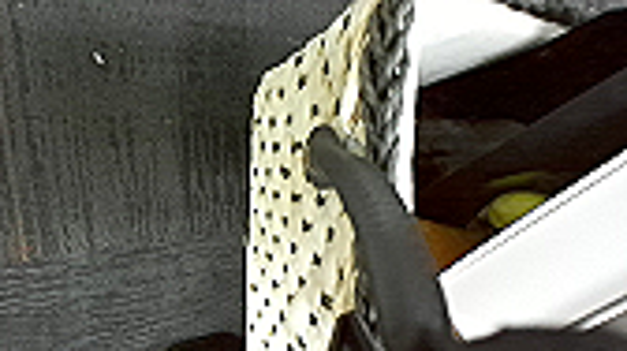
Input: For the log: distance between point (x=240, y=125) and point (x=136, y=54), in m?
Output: 0.149 m.
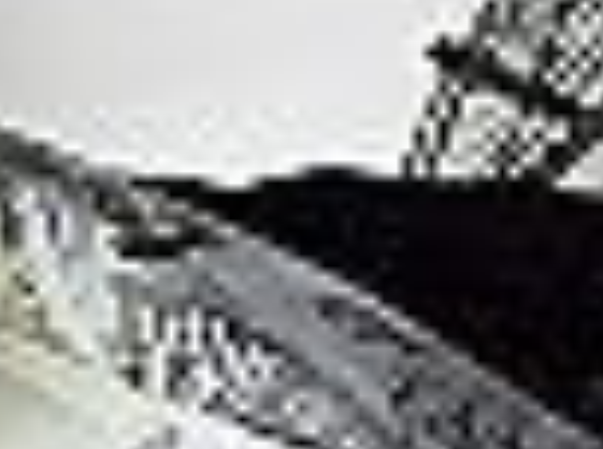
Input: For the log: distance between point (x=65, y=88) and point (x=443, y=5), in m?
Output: 0.617 m.
